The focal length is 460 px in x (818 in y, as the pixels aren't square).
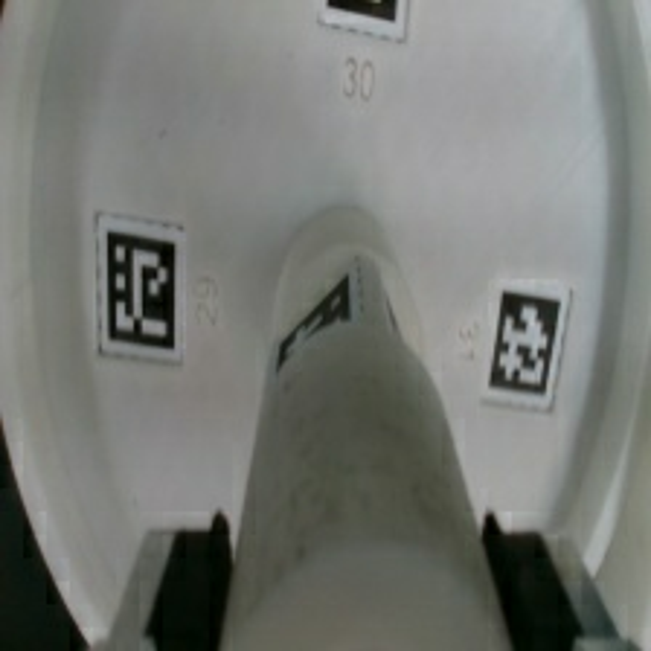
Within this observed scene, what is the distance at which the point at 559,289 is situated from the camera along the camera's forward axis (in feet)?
0.50

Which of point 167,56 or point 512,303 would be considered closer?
point 167,56

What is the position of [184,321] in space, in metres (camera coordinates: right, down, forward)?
(-0.047, 0.000, 0.147)

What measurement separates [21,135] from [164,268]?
0.04m

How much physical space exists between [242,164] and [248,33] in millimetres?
21

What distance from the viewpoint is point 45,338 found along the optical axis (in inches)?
5.49

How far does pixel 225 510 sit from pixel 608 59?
0.483 ft

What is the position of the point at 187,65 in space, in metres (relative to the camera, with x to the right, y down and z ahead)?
(-0.041, -0.041, 0.133)

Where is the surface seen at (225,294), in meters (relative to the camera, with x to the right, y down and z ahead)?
(-0.033, -0.005, 0.146)

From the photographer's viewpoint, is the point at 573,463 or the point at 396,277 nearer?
the point at 396,277

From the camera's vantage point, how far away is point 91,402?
5.86 inches

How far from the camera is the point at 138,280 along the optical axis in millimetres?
143

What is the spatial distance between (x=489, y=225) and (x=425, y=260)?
0.02 meters

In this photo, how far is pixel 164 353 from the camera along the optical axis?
148mm

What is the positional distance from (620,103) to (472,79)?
0.152 feet

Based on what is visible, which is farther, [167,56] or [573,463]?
[573,463]

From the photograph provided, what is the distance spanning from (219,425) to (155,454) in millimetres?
22

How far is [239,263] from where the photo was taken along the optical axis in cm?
14.4

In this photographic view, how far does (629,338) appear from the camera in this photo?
0.15 meters

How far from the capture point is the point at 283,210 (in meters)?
0.14

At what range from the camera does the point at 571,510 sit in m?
0.17
